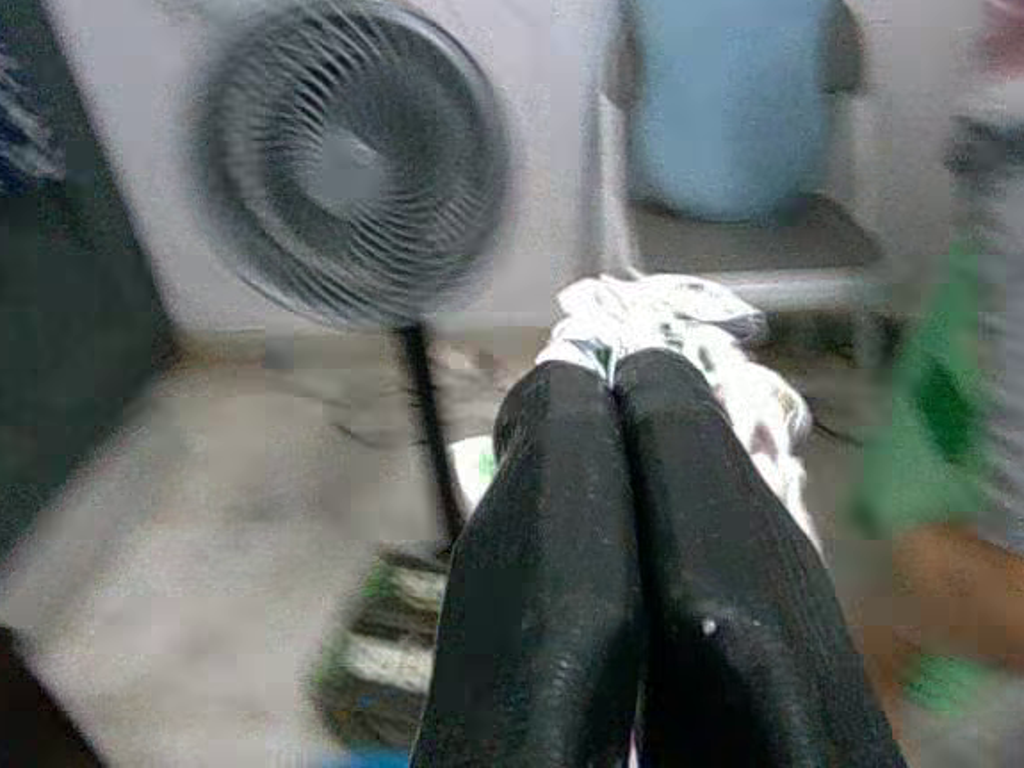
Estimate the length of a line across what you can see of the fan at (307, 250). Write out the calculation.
Actual span ≈ 20.3 cm
Edges: (216, 238), (472, 273)
Span in the image = √((472 − 216)² + (273 − 238)²) = 258 px
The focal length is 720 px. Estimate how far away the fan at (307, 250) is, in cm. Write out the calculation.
Distance from the camera = focal length × actual span / span in the image = 720 × 20.3 / 258 = 56.7 cm
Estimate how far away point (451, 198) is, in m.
0.57
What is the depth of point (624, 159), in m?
1.17
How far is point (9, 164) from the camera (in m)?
1.00
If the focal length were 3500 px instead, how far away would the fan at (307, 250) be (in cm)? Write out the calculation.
Distance from the camera = focal length × actual span / span in the image = 3500 × 20.3 / 258 = 275.4 cm
